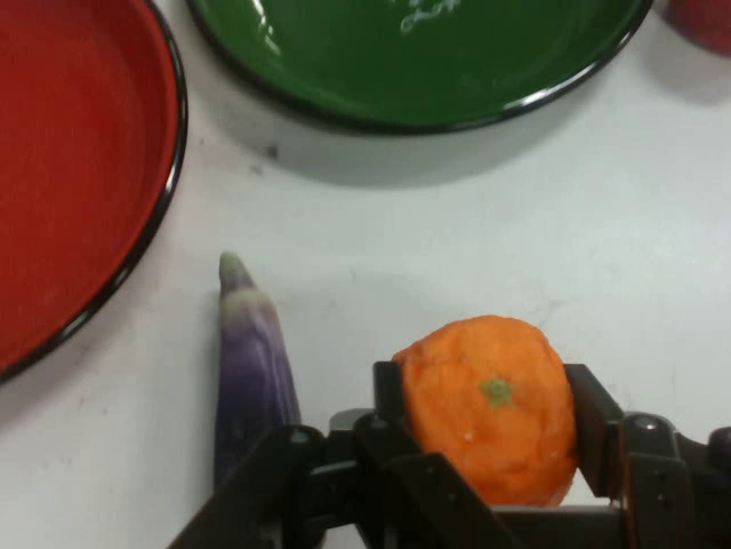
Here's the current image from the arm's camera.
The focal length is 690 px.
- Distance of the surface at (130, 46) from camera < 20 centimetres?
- No.
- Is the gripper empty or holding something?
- Holding something
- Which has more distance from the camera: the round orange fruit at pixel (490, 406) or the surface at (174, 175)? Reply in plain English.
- The surface at (174, 175) is deeper.
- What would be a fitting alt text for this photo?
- A black gripper holds an orange fruit over a white surface with a purple vegetable and red and green dishes nearby.
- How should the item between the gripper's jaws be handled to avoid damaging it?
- Grip gently, without squeezing
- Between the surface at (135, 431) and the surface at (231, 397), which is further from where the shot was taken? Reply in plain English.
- It's the surface at (135, 431).
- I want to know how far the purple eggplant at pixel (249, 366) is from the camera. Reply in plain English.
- It's 23.1 centimetres away.
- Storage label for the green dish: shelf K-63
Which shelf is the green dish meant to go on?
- The green dish should go on shelf K-63.
